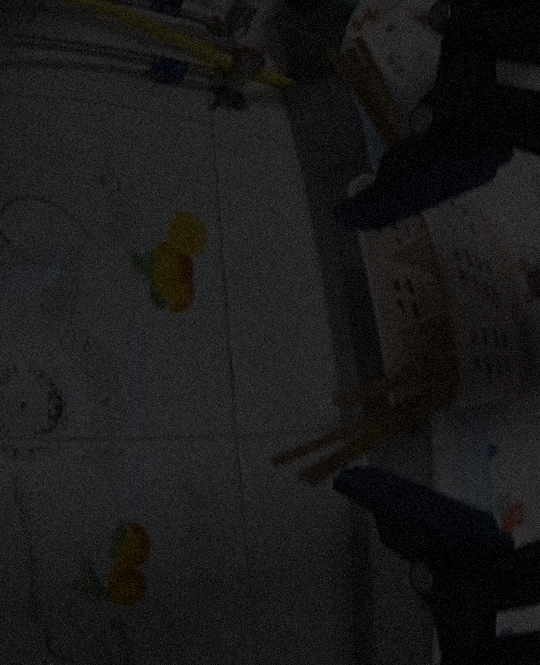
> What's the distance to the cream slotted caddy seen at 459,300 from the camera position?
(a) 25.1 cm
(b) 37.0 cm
(a)
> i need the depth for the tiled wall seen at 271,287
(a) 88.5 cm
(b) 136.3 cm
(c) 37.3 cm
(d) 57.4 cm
(c)
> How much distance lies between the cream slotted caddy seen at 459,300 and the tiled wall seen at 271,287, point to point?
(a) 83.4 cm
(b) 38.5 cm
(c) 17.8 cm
(c)
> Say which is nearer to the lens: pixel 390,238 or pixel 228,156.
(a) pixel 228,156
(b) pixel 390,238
(b)
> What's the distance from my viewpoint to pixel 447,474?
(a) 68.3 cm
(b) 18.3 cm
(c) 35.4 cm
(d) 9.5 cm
(c)
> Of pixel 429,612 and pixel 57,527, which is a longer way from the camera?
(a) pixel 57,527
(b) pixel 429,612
(b)
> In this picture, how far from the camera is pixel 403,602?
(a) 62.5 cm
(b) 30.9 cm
(b)
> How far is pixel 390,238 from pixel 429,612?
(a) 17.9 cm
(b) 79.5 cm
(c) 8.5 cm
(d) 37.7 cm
(d)
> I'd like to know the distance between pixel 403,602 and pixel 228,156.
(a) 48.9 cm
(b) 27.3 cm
(a)
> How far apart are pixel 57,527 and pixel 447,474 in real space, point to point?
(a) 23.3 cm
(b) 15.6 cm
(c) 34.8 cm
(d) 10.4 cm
(c)
